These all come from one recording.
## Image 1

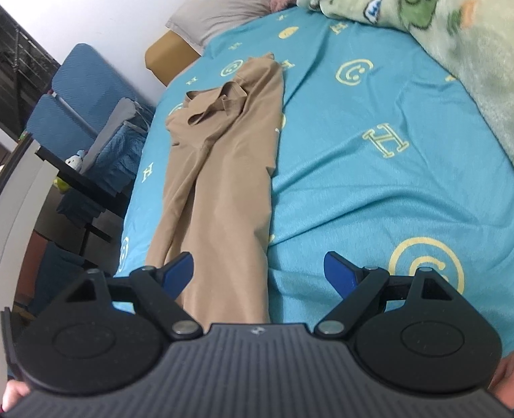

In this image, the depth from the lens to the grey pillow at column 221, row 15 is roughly 74.4 cm.
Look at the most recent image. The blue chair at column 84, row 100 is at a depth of 105.8 cm.
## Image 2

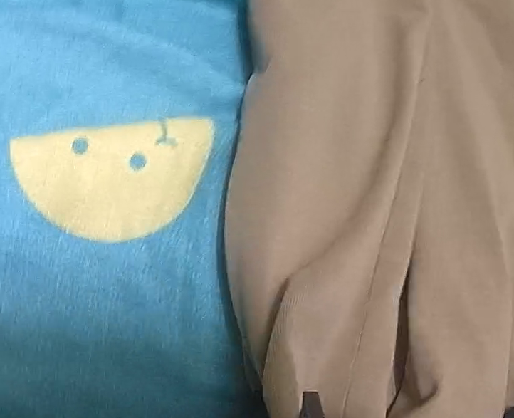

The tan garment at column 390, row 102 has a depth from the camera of 20.0 cm.
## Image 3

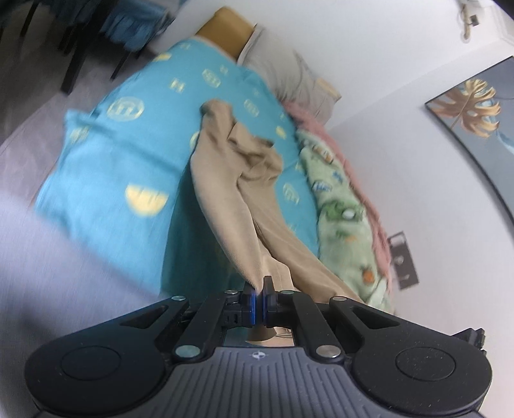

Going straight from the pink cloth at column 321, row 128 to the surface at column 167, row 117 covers 83.4 cm.
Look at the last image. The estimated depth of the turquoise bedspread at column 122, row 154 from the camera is 33.3 cm.
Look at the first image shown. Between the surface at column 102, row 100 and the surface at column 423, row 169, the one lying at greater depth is the surface at column 102, row 100.
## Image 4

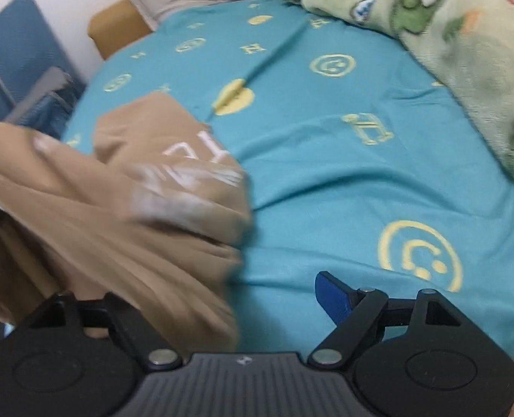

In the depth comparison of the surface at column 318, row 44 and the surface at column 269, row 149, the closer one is the surface at column 269, row 149.
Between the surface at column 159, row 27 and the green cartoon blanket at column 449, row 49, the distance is 85.2 cm.
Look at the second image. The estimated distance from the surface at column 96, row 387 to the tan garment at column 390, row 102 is 14.7 cm.
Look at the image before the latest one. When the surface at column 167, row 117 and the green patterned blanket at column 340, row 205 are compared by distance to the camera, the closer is the surface at column 167, row 117.
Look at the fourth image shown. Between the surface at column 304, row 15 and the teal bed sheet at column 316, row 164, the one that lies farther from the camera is the surface at column 304, row 15.
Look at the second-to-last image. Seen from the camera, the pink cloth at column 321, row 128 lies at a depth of 108.0 cm.
